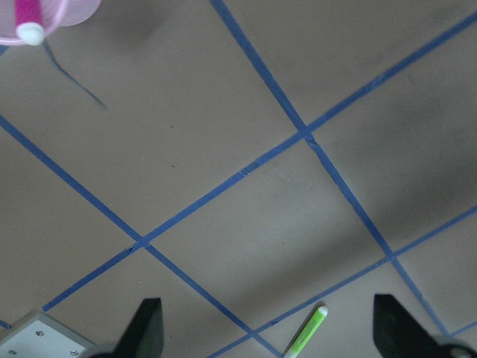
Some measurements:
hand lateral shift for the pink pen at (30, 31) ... 140 mm left
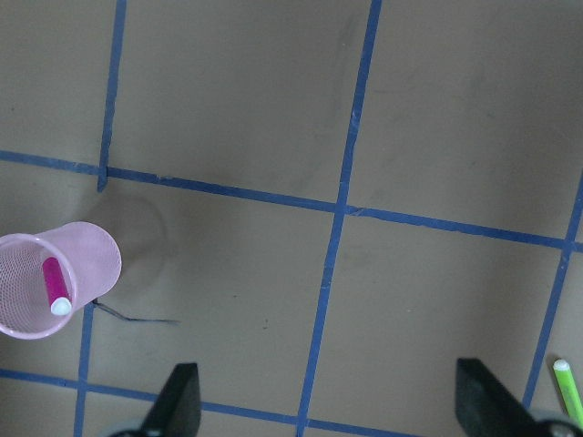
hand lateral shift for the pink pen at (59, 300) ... 198 mm left
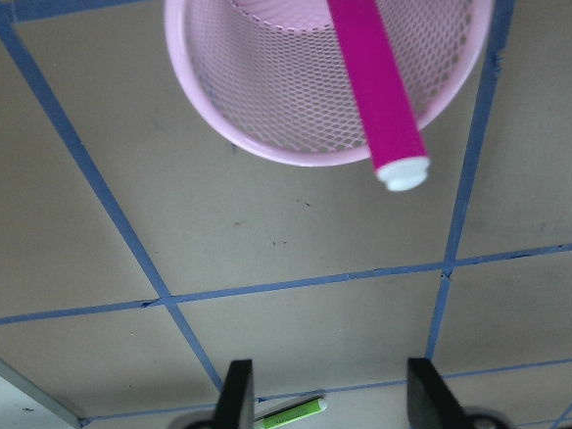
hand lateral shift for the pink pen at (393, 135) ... 12 mm right
